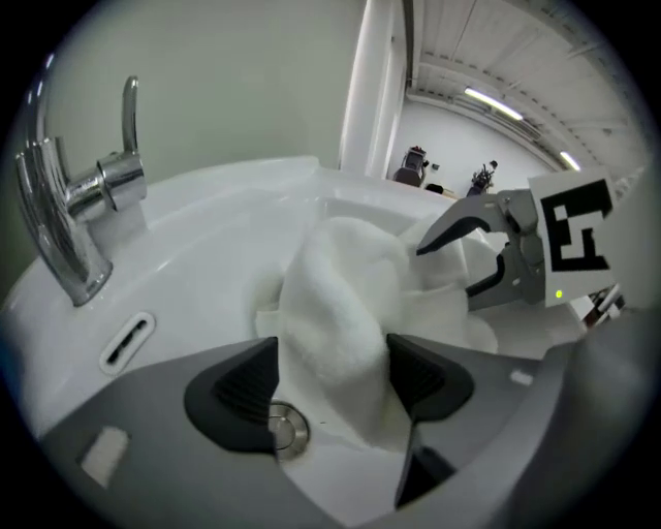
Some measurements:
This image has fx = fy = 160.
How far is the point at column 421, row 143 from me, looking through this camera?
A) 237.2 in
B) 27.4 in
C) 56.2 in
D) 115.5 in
D
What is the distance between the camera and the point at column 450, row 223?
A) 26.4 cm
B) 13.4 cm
B
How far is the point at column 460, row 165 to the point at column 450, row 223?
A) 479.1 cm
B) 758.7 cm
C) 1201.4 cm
A
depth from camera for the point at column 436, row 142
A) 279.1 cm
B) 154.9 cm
A
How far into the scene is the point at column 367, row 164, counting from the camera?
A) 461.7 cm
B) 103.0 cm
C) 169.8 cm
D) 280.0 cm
B
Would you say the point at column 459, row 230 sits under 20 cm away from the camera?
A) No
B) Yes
B
